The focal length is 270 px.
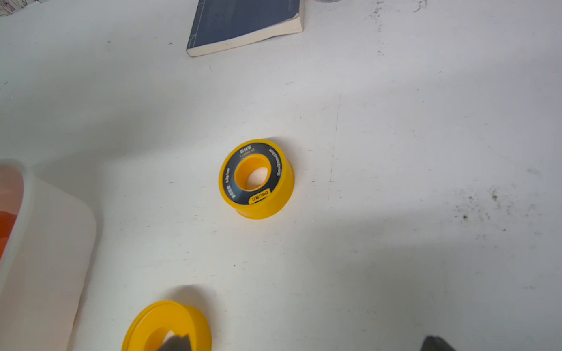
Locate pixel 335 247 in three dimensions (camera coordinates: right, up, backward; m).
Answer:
(0.037, -0.046, -0.179)

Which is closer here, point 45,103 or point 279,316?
point 279,316

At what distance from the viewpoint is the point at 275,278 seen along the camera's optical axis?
0.603ft

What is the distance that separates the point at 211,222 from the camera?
8.64 inches

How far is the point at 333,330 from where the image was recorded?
158 mm

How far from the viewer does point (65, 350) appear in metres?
0.207

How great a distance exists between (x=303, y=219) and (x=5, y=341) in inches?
7.81

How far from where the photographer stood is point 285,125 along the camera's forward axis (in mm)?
236

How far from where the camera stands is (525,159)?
0.164 meters

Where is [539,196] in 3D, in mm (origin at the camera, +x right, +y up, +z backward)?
(155, -12, -152)

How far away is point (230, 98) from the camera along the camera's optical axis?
10.68 inches

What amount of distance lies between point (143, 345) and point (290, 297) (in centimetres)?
10.1

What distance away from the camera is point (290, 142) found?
0.228 metres

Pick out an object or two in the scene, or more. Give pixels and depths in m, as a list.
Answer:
- dark blue book (244, 1): 0.313 m
- labelled yellow spool (256, 178): 0.216 m
- plain yellow spool (143, 328): 0.183 m

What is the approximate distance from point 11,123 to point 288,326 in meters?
0.435

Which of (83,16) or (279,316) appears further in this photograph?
(83,16)

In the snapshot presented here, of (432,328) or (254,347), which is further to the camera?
(254,347)

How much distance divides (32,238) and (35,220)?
12 millimetres
